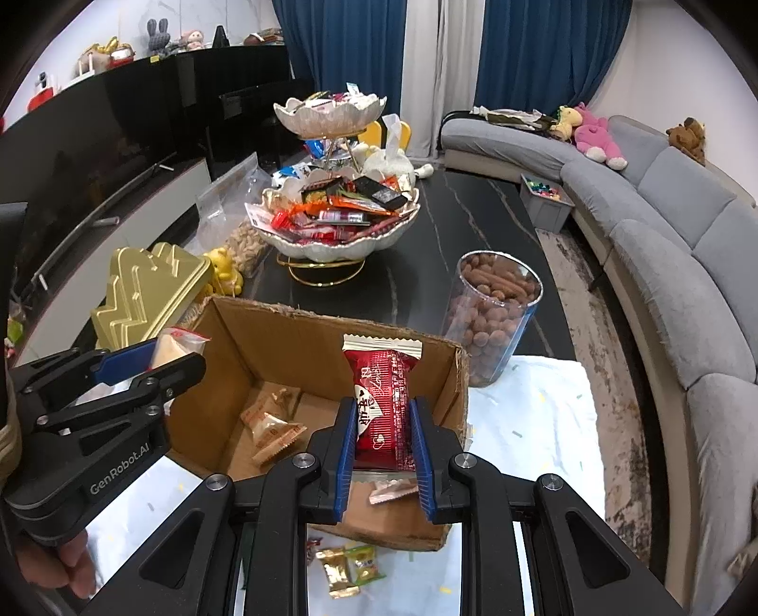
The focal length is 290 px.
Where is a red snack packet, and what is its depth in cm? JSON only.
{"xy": [385, 403], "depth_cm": 11.1}
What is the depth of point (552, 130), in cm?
146.2
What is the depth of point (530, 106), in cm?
163.1
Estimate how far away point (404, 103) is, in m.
1.784
